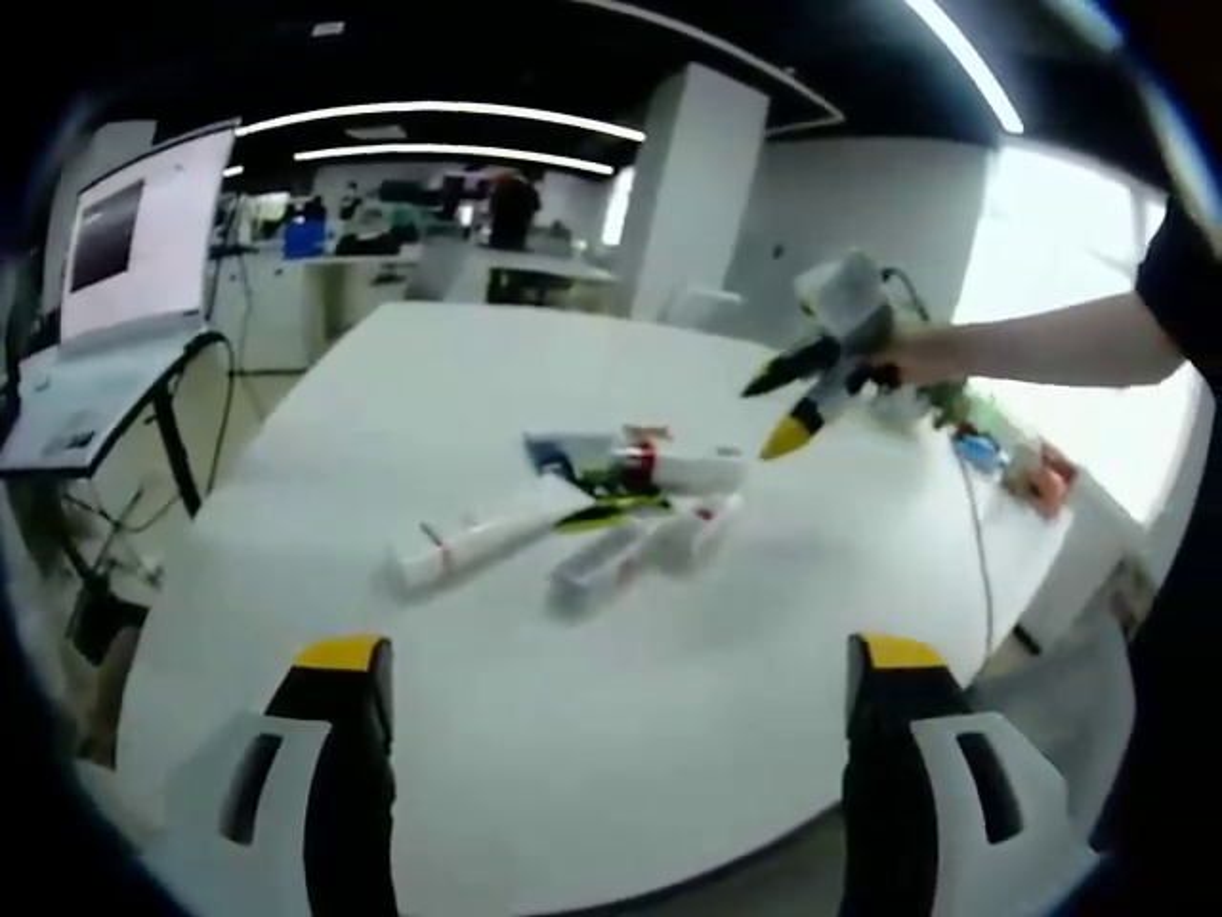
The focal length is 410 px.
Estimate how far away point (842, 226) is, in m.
2.442
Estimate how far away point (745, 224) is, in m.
3.430
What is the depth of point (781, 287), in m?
3.113
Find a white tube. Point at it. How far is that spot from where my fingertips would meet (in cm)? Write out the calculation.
Where the fingertips would meet: pixel (612, 613), depth: about 12.4 cm
White tube: pixel (499, 526), depth: about 29.5 cm
Ahead = object depth - fingertip depth = 29.5 - 12.4 = 17.1 cm
Right of the fingertips: about -8.9 cm
Down from the fingertips: about 0.2 cm
Straight-line distance = sqrt(ahead^2 + right^2 + down^2) = sqrt(17.1^2 + (-8.9)^2 + 0.2^2) = 19.3 cm
